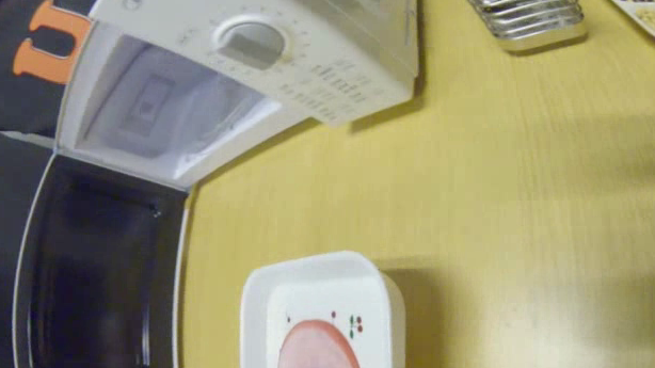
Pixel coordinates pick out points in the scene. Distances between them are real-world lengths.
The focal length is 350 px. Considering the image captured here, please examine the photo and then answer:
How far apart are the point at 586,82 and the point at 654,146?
0.065 meters

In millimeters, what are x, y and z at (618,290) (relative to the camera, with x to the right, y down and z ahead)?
(134, 47, 110)

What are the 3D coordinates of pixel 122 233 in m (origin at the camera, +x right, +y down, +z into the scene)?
(-0.301, 0.058, 0.434)

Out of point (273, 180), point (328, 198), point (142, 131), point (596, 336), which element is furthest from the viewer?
point (142, 131)

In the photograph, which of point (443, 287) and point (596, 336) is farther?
point (443, 287)

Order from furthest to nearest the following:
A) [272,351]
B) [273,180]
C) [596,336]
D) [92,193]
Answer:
[92,193] → [273,180] → [272,351] → [596,336]

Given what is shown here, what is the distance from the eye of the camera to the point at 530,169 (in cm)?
17.0

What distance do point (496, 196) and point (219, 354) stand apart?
335 millimetres

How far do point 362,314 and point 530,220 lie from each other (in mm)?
109

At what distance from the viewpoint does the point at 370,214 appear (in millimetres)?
243

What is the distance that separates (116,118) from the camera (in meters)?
0.449

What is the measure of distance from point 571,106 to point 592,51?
6.0 cm

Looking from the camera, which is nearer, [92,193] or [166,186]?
[92,193]

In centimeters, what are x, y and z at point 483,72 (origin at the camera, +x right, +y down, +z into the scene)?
(10.8, -10.1, 22.5)

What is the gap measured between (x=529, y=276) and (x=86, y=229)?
20.07 inches

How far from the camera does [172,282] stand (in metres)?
0.445

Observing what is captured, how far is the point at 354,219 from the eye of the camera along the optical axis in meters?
0.253

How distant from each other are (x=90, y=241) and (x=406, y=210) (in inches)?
16.81

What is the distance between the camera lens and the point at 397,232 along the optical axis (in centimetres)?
21.9

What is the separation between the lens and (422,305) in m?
0.183

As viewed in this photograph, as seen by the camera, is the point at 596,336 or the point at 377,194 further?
the point at 377,194

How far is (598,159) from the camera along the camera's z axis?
14.3 cm

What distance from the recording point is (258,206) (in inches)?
14.35
